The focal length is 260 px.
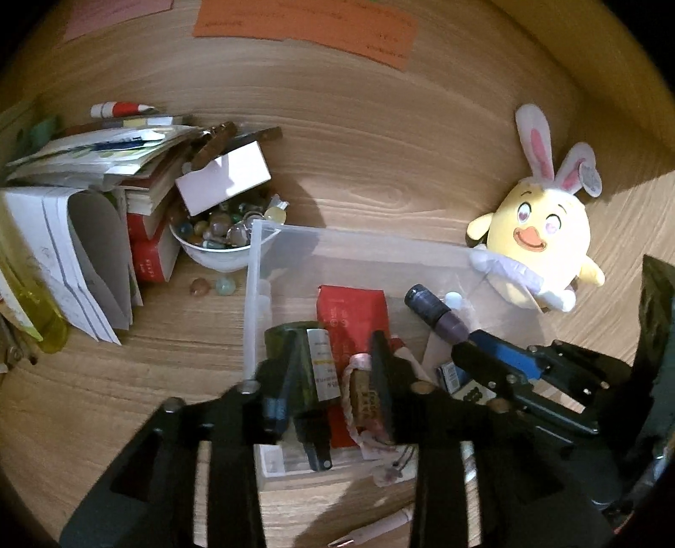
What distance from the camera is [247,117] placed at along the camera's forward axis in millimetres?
207

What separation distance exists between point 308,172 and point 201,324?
0.610 ft

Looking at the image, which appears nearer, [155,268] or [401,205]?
[155,268]

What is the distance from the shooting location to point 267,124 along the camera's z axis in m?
0.217

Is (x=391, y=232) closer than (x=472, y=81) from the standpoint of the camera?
No

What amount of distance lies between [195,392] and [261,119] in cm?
24.3

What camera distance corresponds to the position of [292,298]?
0.231 meters

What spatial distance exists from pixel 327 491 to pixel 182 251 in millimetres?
252

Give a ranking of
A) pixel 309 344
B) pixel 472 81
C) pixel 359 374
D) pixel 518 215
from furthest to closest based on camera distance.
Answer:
pixel 518 215
pixel 472 81
pixel 359 374
pixel 309 344

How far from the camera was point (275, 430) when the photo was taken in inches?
2.92

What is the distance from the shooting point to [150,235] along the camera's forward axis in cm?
16.1

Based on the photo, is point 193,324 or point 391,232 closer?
point 193,324

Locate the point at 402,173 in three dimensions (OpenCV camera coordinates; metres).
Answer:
(0.077, -0.119, 0.287)

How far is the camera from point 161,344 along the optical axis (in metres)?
0.166

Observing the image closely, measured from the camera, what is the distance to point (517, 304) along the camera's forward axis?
224 mm

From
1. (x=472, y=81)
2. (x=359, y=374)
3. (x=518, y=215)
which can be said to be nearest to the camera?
(x=359, y=374)

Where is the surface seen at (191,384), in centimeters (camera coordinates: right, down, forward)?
(-10.5, 7.9, 15.3)

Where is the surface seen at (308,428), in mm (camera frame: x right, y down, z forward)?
(-16, 89, 131)

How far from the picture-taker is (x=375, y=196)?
30.3 cm

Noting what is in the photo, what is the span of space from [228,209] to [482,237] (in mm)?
345

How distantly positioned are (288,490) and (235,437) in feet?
0.357

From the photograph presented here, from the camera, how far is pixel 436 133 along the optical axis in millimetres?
253

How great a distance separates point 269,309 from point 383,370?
136 mm
